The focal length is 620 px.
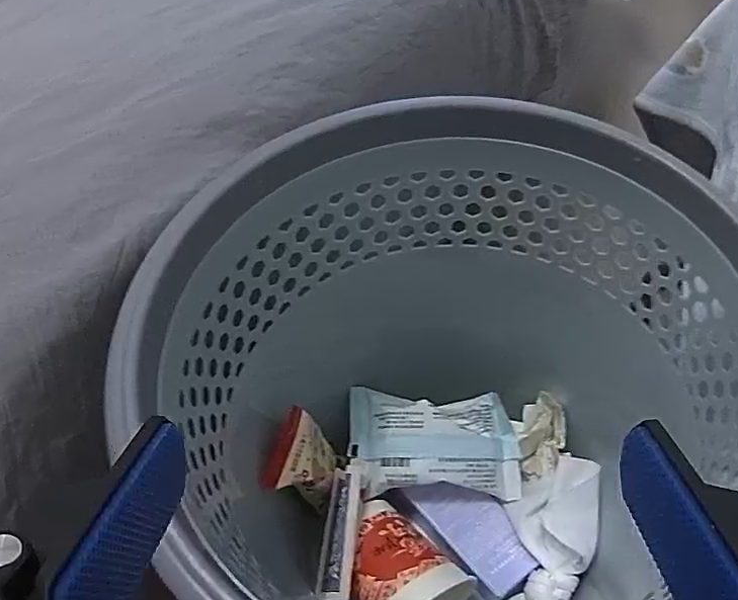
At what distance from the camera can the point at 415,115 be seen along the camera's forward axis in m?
0.286

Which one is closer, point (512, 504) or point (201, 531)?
point (201, 531)

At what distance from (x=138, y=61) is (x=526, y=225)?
23.1 cm

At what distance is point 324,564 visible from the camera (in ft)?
1.162

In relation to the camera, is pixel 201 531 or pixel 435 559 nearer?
pixel 201 531

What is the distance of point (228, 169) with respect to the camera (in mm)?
264

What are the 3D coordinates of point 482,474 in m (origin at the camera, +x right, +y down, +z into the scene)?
(0.071, 0.112, 0.382)

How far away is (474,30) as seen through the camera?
1.565 feet

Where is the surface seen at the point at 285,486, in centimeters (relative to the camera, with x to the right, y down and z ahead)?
(-5.0, 11.1, 35.8)

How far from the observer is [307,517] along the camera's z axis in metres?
0.381

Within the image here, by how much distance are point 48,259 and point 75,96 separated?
0.355 ft

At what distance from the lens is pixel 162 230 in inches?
10.07

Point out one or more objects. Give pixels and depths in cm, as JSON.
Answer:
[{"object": "pale blue wrapper", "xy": [435, 442], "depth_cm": 38.8}, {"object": "purple packet", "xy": [481, 533], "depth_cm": 38.1}, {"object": "white knotted tissue", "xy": [562, 528], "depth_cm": 35.8}, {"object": "small red-edged sachet", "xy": [299, 457], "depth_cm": 33.4}, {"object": "grey perforated basket", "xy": [466, 134], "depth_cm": 29.3}, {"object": "red-and-white cup", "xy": [405, 569], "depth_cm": 34.4}]

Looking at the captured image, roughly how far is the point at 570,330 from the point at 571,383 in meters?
0.045

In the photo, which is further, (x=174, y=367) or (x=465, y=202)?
(x=465, y=202)

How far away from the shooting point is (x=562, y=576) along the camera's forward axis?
1.164 feet

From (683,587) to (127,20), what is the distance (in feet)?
1.266

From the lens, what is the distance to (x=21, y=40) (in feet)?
1.067
